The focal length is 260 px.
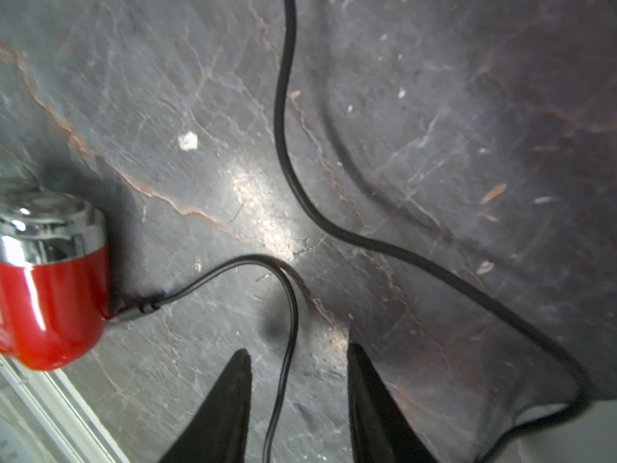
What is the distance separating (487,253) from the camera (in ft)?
0.272

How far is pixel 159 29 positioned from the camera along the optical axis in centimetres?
8.6

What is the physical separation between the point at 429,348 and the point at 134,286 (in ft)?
0.420

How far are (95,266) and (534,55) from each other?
15.8 cm

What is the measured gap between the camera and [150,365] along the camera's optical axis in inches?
5.11

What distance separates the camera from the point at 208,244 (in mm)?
104

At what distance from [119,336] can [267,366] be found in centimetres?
8.1

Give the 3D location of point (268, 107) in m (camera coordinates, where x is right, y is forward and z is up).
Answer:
(-0.014, 0.085, 0.039)

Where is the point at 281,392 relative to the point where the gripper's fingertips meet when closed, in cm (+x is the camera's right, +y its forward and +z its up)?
(-0.8, 1.7, -1.7)

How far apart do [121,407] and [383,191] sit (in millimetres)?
177

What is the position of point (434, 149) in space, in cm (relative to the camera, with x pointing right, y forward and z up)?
(3.7, 7.8, 2.3)

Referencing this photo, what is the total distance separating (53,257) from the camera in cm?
8.8

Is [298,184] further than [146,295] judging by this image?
No

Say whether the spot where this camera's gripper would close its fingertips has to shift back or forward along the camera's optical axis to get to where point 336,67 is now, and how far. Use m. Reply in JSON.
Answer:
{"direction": "back", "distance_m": 0.019}

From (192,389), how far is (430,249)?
12.6cm

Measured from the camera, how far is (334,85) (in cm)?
7.9

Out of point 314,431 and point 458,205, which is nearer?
point 458,205

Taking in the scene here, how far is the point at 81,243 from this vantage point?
0.311ft

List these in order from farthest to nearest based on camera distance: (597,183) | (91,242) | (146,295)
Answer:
(146,295) → (91,242) → (597,183)

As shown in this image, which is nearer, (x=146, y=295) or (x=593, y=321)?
(x=593, y=321)

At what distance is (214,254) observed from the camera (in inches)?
4.11

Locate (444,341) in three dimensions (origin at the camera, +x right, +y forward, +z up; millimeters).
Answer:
(47, 93, -35)

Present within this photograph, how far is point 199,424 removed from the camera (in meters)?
0.066

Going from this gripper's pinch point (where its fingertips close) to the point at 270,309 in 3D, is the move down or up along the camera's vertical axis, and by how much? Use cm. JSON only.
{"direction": "up", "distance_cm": 1.9}

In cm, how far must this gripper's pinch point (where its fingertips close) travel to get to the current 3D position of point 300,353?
1.1

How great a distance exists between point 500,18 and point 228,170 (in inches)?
3.48

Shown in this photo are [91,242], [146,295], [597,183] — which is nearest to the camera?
[597,183]
